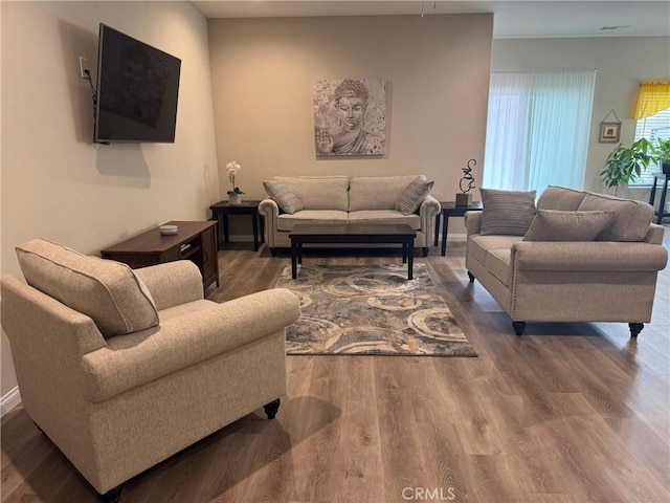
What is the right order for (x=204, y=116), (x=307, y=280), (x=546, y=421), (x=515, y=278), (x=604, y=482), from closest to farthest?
(x=604, y=482), (x=546, y=421), (x=515, y=278), (x=307, y=280), (x=204, y=116)

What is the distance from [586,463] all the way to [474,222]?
2504mm

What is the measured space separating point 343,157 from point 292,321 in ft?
13.6

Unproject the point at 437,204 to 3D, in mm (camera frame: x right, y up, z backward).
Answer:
(1142, 521, -4988)

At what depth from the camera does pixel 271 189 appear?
17.0ft

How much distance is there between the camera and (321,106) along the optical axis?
5645 mm

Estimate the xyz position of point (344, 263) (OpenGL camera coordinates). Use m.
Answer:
(0.11, -0.13, -4.90)

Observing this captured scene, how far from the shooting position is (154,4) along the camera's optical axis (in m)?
3.98

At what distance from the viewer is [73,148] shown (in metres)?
2.75

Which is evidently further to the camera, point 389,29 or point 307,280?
point 389,29

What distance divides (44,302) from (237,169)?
4.14m

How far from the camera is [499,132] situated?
678 cm

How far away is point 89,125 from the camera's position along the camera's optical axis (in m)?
2.93

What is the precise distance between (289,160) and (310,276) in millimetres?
2047

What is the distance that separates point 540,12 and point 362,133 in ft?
8.14

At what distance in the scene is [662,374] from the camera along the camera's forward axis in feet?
8.36

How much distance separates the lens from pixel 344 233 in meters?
4.29

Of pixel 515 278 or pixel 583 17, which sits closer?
pixel 515 278

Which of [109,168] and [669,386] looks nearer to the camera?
[669,386]

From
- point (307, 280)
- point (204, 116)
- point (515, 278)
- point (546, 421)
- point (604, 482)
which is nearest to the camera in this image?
point (604, 482)

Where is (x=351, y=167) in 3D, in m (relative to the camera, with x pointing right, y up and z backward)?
(0.21, 1.11, -5.86)

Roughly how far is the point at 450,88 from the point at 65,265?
511 centimetres

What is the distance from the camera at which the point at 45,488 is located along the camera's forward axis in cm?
173
